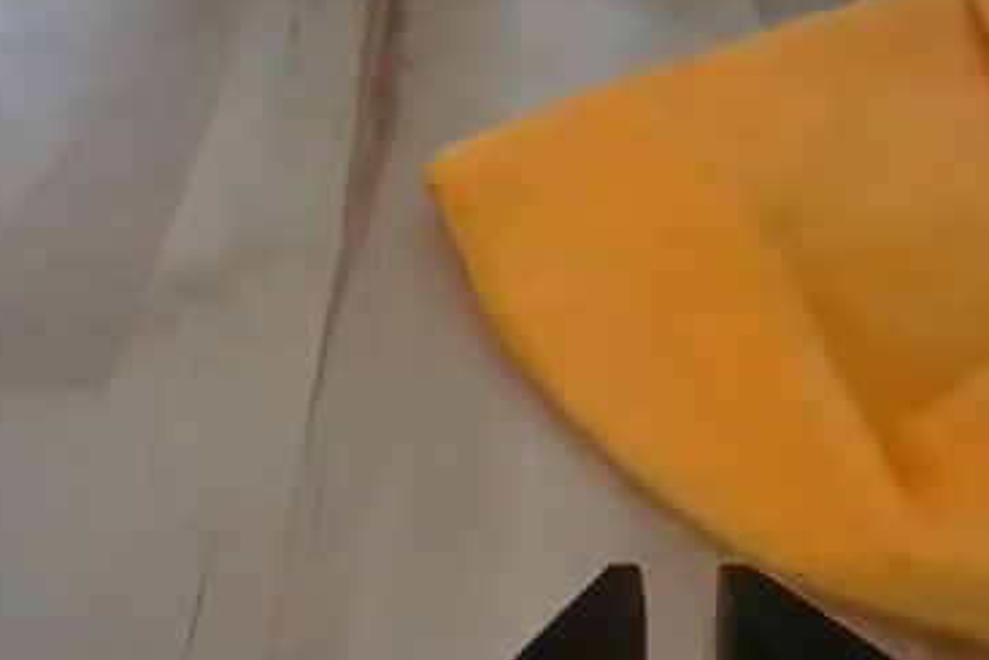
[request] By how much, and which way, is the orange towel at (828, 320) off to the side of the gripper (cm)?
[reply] Around 4.2 cm to the right.
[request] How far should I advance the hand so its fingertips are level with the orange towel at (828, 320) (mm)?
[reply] About 115 mm.
